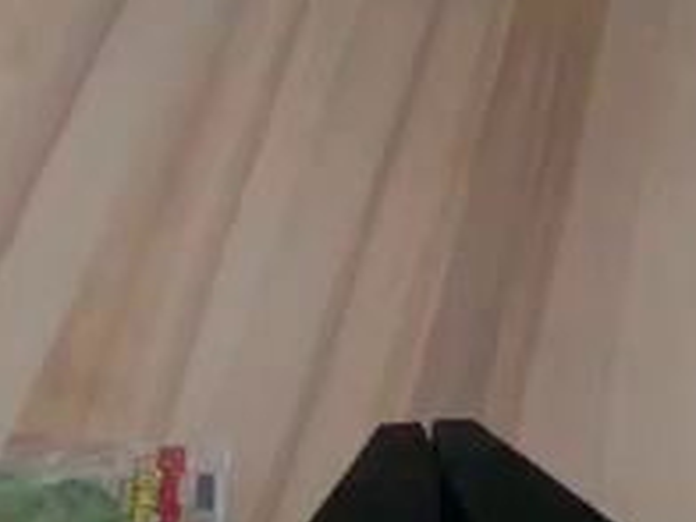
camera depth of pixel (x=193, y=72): 0.341 m.
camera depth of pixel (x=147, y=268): 0.302 m.
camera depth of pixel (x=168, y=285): 0.299 m.
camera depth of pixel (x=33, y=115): 0.332 m.
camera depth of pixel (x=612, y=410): 0.279 m.
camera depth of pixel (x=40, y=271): 0.302 m.
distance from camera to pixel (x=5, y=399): 0.281 m.
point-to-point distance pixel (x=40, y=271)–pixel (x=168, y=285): 0.035 m.
